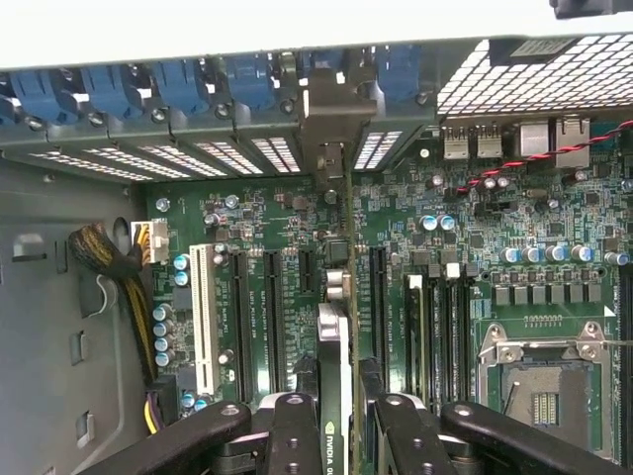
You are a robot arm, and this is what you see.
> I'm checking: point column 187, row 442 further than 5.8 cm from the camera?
Yes.
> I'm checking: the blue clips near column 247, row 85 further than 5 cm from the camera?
Yes.
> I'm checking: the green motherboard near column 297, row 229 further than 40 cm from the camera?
No.
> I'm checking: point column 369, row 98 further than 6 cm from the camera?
Yes.
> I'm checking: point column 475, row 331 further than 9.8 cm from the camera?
Yes.
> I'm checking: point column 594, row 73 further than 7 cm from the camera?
Yes.
